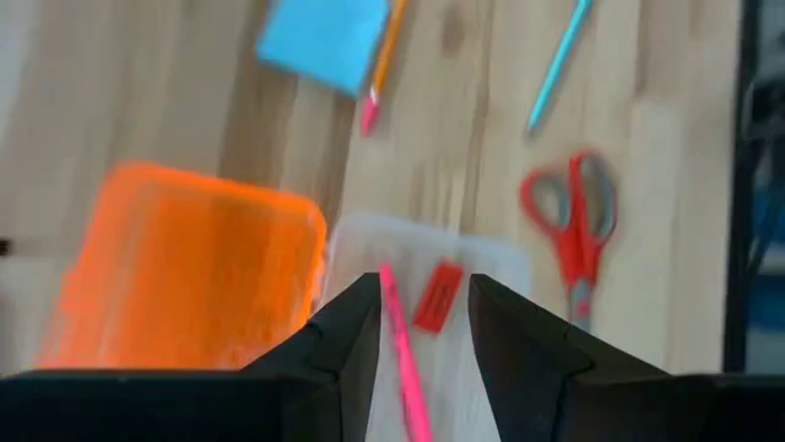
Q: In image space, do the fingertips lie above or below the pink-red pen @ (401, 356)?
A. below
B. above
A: B. above
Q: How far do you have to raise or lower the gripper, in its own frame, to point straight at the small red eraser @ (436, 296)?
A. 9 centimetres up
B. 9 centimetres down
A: B. 9 centimetres down
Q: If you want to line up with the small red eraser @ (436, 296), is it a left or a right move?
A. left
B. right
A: B. right
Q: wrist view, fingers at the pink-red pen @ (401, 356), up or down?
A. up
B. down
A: B. down
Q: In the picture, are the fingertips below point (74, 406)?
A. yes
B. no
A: B. no
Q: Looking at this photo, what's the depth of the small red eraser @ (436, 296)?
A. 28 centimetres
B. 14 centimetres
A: A. 28 centimetres
